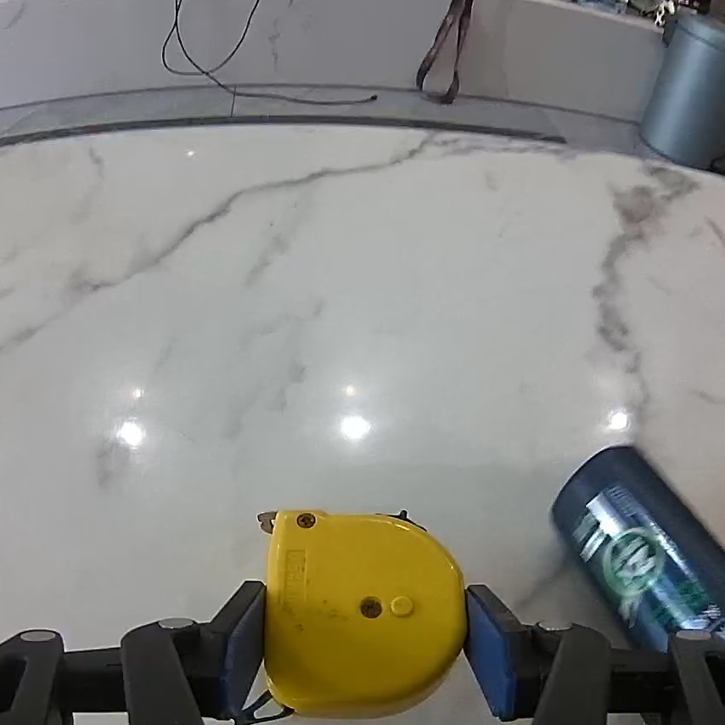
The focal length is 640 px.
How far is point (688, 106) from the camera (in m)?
1.271
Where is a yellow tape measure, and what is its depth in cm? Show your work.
Location: (366, 621)
Edges: (361, 716), (369, 515)
Span in the image = sqrt((369 - 361)^2 + (716 - 515)^2) = 201 px
Actual span ≈ 4.5 cm
Distance = focal length * actual span / span in the image = 640 * 4.5 / 201 = 14.3 cm
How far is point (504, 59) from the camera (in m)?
1.338
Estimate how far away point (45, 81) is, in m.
1.197
